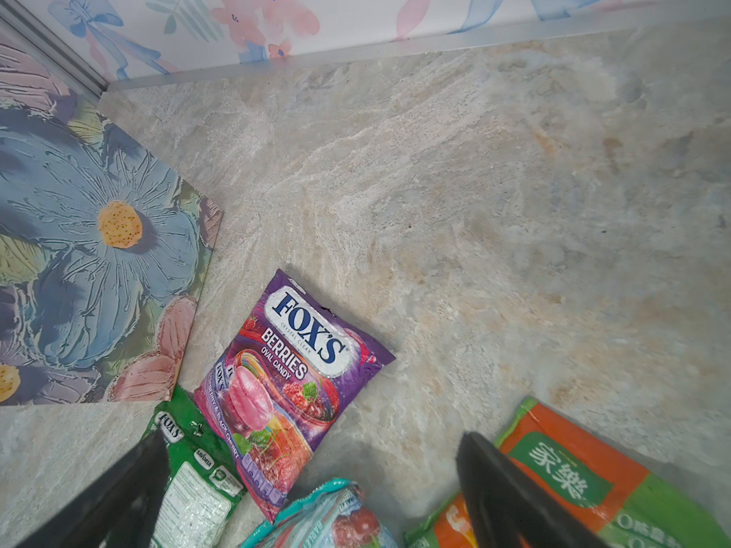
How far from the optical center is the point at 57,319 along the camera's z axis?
0.205 metres

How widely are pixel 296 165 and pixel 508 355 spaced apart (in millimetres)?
269

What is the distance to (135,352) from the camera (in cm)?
26.0

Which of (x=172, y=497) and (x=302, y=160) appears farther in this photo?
(x=302, y=160)

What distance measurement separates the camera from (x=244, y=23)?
0.384 metres

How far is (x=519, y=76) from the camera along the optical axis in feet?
1.007

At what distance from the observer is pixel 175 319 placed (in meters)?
0.295

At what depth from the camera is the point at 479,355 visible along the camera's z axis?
0.823 ft

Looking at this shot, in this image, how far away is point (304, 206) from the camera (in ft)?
1.065

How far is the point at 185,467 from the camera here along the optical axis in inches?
9.78

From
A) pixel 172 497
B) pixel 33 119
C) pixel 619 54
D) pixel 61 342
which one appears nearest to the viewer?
pixel 33 119

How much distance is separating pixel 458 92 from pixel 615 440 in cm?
28.8

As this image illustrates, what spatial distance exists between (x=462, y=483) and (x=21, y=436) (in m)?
0.550

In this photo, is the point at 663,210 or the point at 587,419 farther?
the point at 663,210

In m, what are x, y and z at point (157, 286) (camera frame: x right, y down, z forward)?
(-0.208, 0.012, 0.276)

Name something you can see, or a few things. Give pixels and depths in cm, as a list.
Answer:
- orange-green nut pack (587,473): 21.0 cm

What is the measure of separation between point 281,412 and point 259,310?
0.086 metres

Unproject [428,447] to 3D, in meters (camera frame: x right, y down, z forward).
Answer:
(0.045, 0.122, 0.240)
